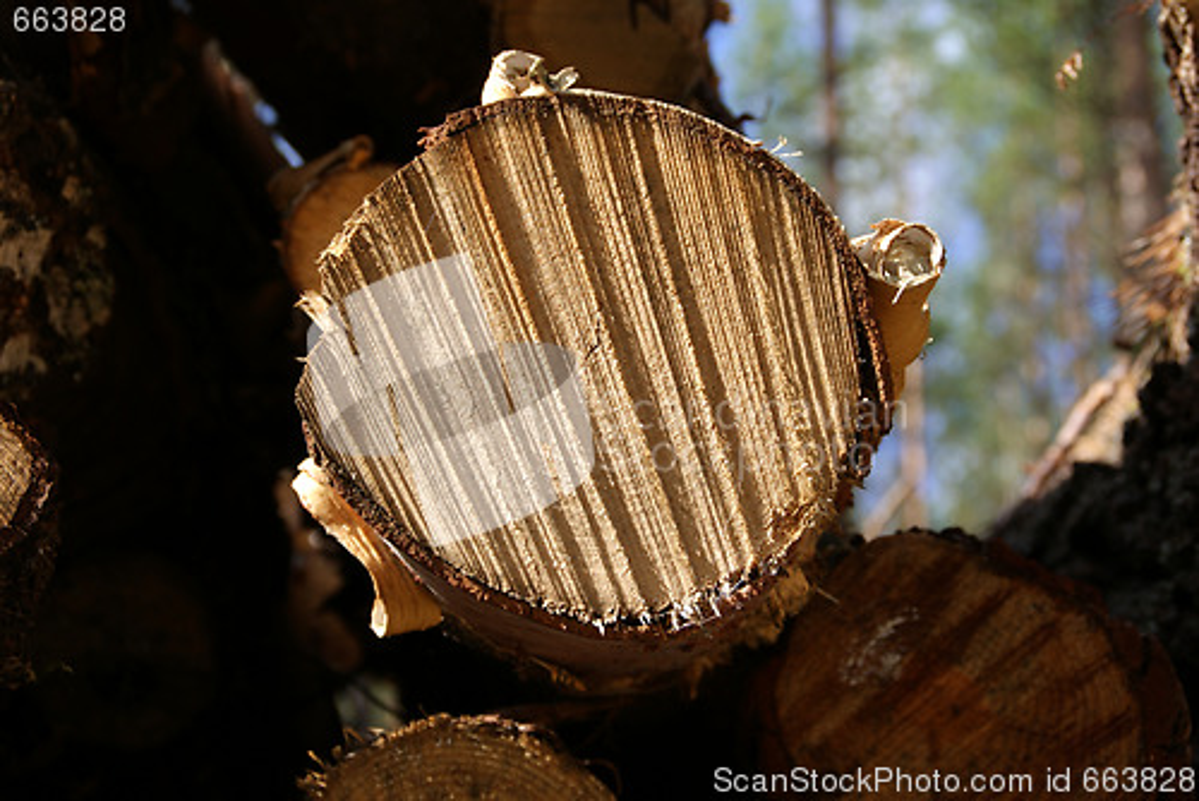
### Any idea how wide the log at <595, 380> is? Roughly is fine.
17 cm

### i need the depth for the curled birch bark at <372, 557>
Roughly is fine.
50 cm

### the depth at the log at <595, 380>? Roughly is fine.
48 cm

